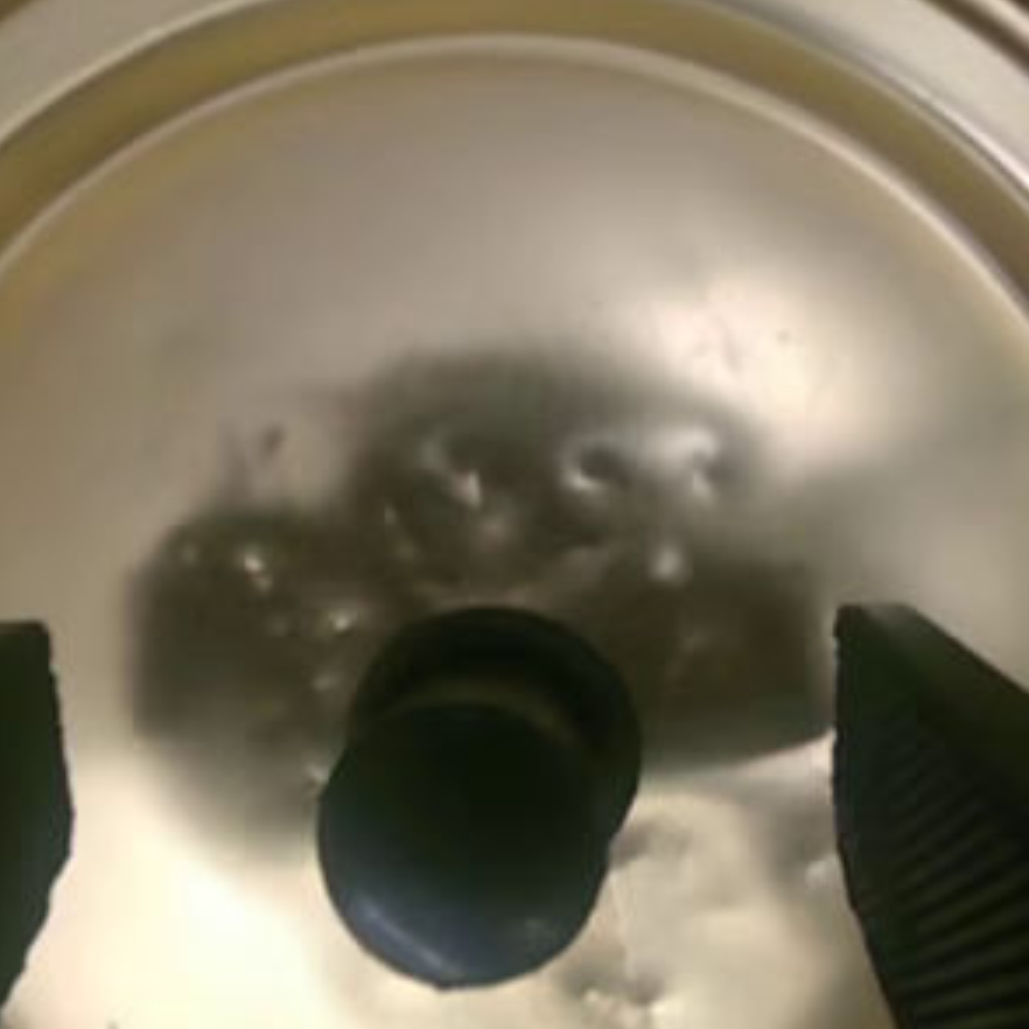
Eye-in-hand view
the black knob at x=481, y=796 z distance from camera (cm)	10.6
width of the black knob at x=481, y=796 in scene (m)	0.023
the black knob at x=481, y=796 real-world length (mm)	33
